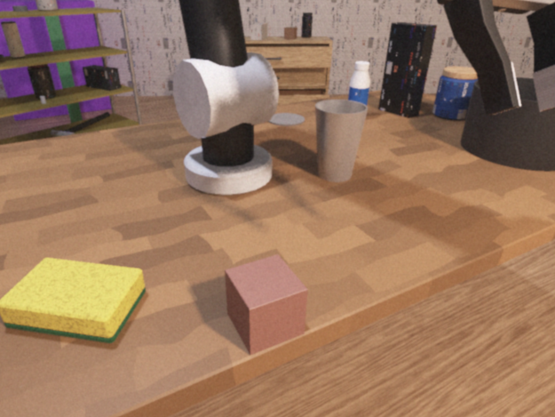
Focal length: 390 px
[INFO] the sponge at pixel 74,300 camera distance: 343 millimeters.
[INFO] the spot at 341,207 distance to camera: 556 millimeters.
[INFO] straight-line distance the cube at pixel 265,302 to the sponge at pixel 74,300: 176 millimeters.
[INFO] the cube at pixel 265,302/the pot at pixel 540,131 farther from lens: The pot.
